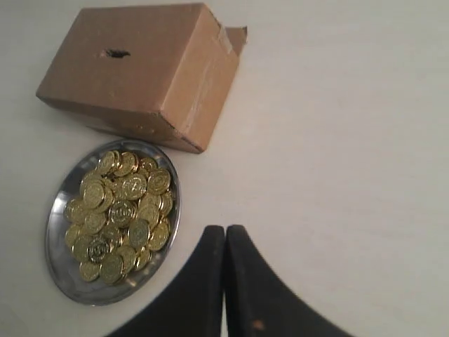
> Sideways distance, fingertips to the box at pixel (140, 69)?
Left 0.084 metres.
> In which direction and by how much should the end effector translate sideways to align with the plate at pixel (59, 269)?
Left 0.203 metres.
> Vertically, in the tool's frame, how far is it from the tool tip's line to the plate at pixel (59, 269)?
Down 0.216 metres.
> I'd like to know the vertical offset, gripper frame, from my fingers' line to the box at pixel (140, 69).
Up 0.028 metres.
